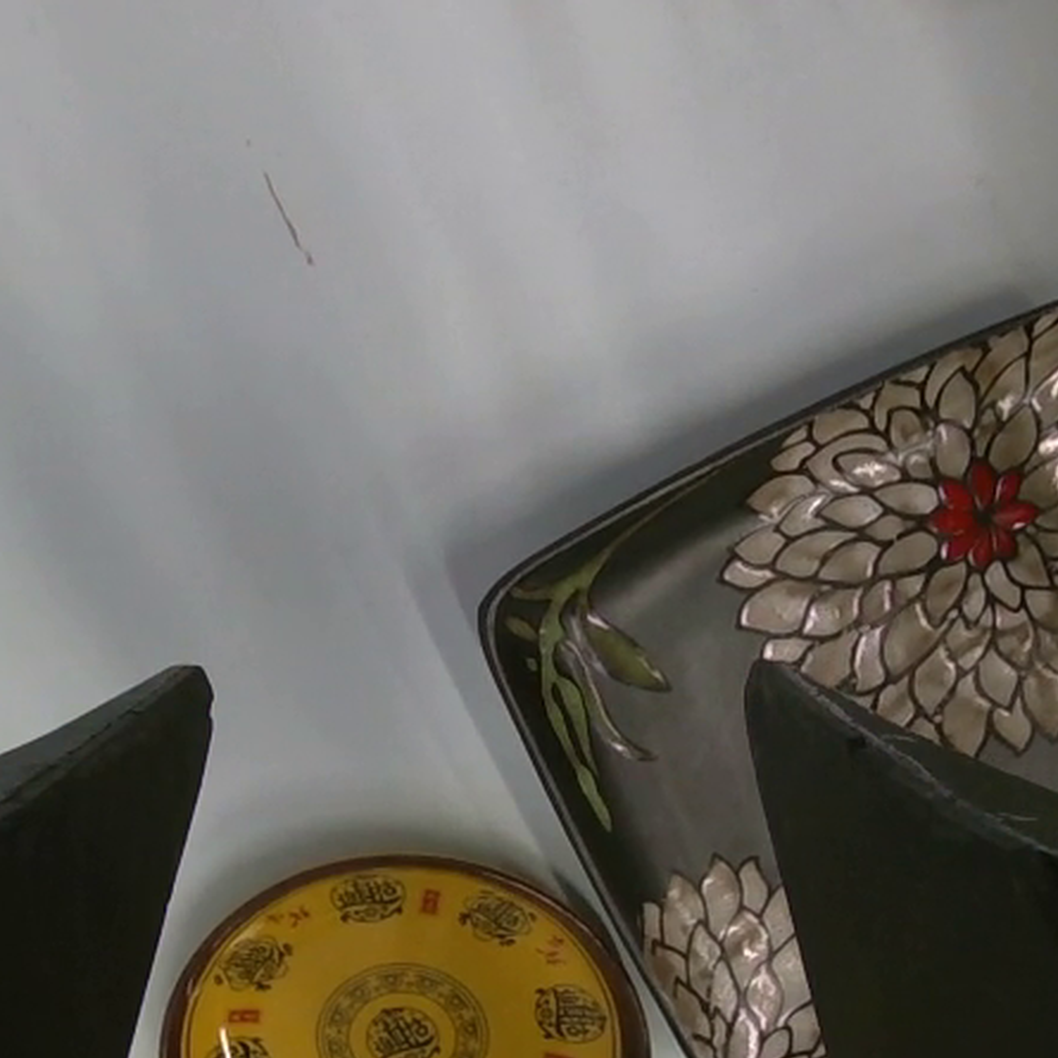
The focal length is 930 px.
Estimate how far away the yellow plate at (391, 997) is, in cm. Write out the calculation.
Real size ~ 14.3 cm
Edge pixels: (172, 998), (635, 998)
Apparent size = 635 - 172 = 463 px
Distance = focal length * real size / apparent size = 930 * 14.3 / 463 = 28.7 cm
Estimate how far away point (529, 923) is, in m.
0.285
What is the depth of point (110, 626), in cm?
26.9
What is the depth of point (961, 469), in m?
0.252
